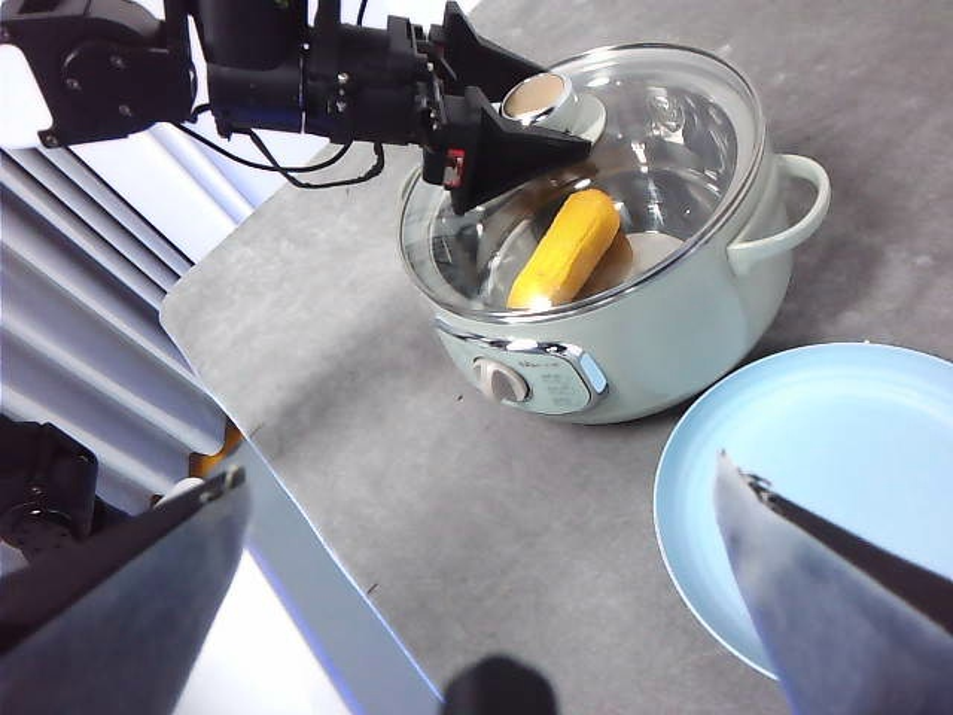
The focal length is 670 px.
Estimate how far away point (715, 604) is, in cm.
36.4
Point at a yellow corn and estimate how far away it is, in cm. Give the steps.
Location: (566, 246)
Edges: (541, 240), (591, 272)
Apparent span = √((591 − 541)² + (272 − 240)²) = 59 px
Physical span ≈ 4.2 cm
Distance from the camera = focal length × physical span ÷ apparent span = 670 × 4.2 ÷ 59 = 47.7 cm
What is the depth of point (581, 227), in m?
0.468
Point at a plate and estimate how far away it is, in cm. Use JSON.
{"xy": [834, 493], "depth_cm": 37.5}
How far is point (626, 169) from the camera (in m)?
0.502
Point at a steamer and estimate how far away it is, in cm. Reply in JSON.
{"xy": [626, 319], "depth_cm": 36.1}
